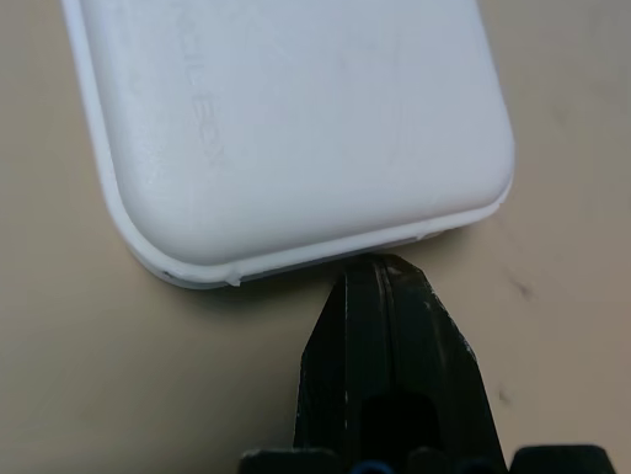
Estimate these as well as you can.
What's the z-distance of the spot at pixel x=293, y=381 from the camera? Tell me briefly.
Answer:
Maybe 0.123 m.
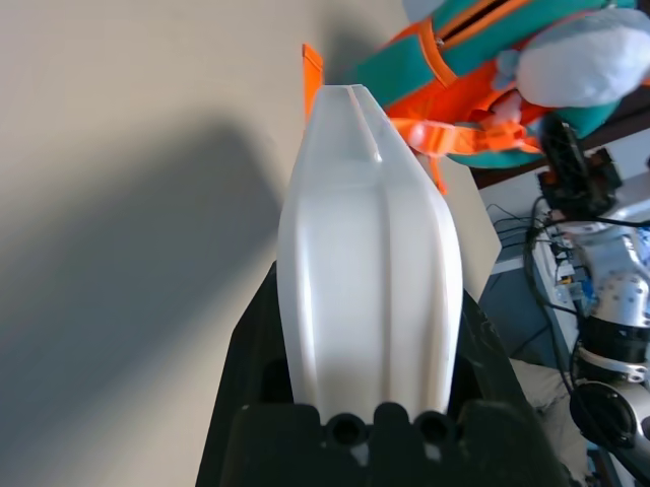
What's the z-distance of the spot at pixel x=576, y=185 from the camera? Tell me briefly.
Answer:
Maybe 0.402 m.
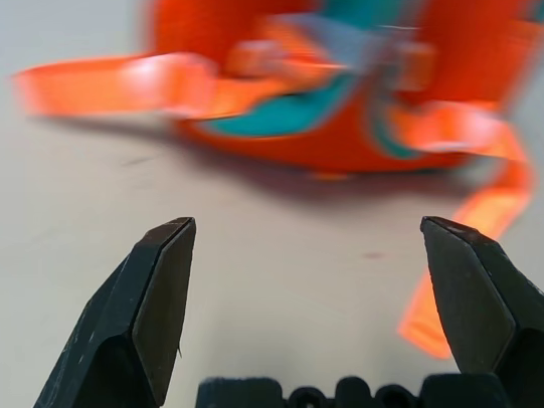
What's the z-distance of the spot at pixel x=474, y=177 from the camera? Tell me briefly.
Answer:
Maybe 0.326 m.
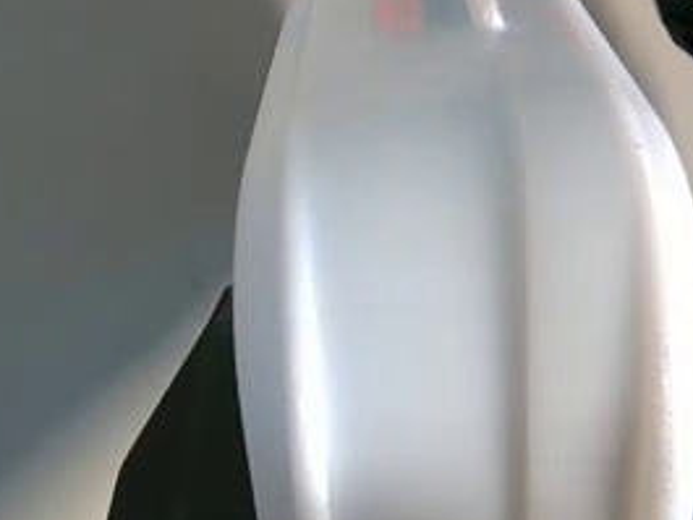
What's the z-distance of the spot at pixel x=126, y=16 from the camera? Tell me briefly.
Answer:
Maybe 0.227 m.
